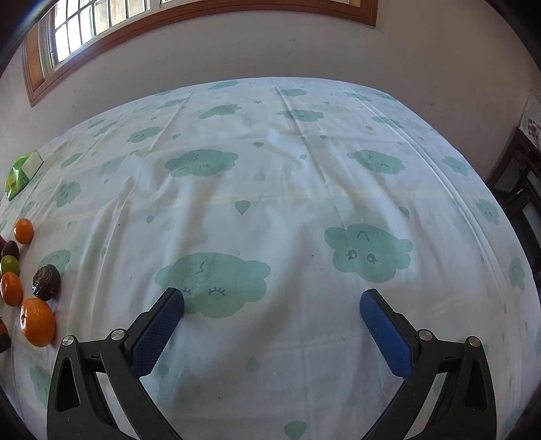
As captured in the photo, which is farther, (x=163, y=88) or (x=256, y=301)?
(x=163, y=88)

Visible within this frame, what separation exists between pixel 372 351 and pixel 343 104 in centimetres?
36.7

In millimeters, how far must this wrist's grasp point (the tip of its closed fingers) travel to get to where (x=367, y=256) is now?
66

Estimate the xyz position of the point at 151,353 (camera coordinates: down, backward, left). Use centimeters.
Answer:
(5.4, -6.8, 5.2)

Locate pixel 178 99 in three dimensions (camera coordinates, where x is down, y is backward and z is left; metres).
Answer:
(-0.269, -0.336, 0.192)

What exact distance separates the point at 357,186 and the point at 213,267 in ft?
0.446

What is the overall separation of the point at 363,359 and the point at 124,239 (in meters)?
0.184

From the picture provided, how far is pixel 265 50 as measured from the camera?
490 mm

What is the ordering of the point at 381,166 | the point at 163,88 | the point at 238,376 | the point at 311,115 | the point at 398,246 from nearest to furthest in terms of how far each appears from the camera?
the point at 238,376 < the point at 398,246 < the point at 381,166 < the point at 311,115 < the point at 163,88

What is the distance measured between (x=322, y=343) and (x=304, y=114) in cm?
27.7

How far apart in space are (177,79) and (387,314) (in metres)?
0.804

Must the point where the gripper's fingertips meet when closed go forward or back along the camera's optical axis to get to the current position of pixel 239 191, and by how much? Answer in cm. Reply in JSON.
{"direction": "forward", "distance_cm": 3.5}

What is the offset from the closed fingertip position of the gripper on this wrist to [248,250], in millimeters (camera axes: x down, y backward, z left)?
(-23, -3, 16)

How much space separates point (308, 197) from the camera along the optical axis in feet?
0.526

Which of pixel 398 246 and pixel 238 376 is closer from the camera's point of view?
pixel 238 376

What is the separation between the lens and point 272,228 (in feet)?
0.468

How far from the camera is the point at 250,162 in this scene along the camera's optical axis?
18.8cm

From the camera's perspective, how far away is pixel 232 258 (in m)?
0.128

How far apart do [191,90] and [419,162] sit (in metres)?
0.468

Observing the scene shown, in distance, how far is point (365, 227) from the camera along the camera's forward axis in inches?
5.65

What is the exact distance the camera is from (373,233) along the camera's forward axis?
0.461 feet

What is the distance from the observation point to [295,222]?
14.6 centimetres

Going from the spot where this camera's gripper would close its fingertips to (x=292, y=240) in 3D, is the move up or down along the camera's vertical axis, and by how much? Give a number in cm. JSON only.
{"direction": "up", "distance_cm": 2.9}

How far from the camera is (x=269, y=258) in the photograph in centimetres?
12.9

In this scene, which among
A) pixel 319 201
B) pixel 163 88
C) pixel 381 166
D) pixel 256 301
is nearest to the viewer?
pixel 256 301

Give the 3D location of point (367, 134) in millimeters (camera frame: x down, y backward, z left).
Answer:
(-127, -237, -129)

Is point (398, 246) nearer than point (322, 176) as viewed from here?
Yes
